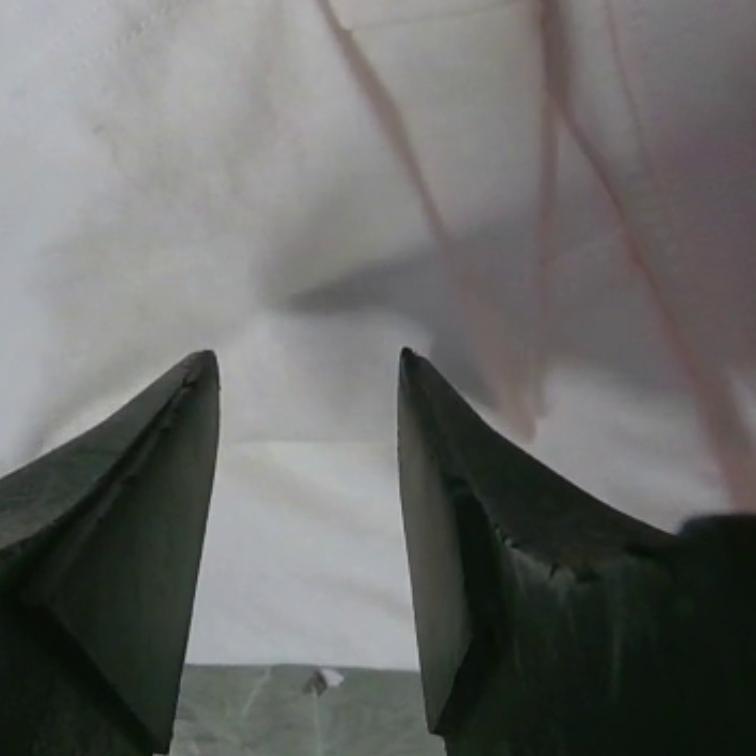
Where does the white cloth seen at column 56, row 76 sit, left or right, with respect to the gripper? left
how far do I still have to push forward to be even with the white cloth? 49 mm
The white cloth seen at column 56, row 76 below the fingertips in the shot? no
